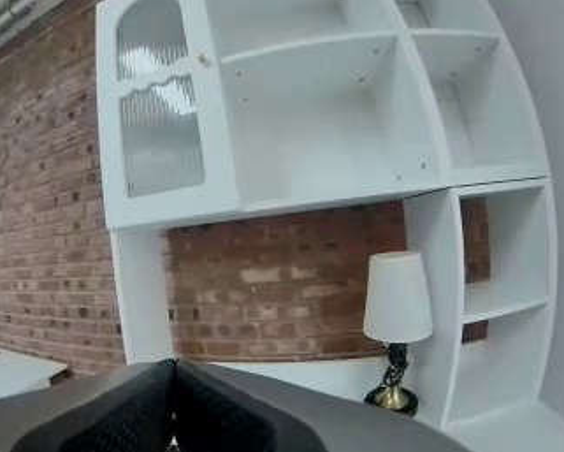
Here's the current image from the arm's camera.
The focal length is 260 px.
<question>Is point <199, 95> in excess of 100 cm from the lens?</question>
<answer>No</answer>
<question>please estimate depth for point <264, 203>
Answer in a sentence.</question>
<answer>From the lens, point <264, 203> is about 50.2 cm away.</answer>
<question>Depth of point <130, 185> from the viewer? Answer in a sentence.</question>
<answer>The range from the camera to point <130, 185> is 48.8 cm.</answer>
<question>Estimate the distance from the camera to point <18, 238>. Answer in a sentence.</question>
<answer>By my estimate, point <18, 238> is 77.7 cm from the camera.</answer>
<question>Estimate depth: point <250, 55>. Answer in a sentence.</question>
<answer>The depth of point <250, 55> is 50.5 cm.</answer>
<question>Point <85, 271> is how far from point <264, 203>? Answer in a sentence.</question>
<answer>The estimated distance from point <85, 271> to point <264, 203> is 77.3 cm.</answer>
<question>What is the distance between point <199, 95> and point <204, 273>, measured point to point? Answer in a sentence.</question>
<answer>The segment joining point <199, 95> and point <204, 273> has a length of 52.6 cm.</answer>
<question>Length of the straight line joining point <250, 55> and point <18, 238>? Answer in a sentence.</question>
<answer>The Euclidean distance from point <250, 55> to point <18, 238> measures 119.0 cm.</answer>
